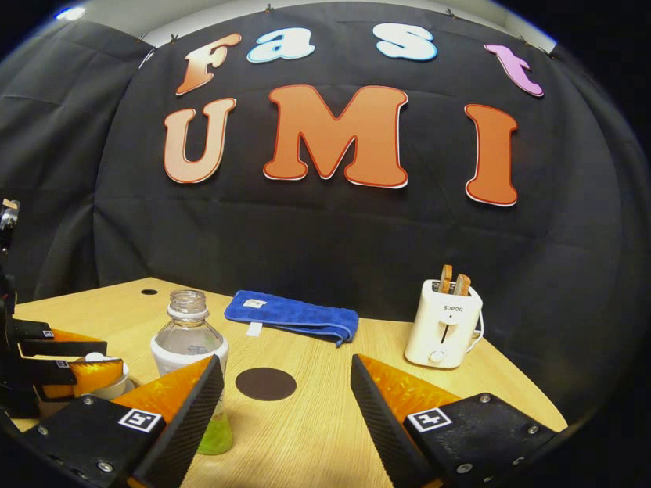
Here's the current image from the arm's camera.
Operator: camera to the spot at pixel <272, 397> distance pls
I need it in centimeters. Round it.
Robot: 29
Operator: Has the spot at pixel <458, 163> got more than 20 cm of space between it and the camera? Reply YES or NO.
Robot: YES
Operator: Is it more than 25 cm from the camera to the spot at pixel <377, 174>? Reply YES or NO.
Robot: YES
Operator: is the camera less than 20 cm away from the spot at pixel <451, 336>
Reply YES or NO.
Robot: NO
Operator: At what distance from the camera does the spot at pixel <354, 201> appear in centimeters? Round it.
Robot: 57
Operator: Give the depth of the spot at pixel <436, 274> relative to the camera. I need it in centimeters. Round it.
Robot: 56
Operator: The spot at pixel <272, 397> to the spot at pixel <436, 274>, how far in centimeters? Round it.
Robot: 46
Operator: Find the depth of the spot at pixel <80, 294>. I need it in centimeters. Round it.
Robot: 47
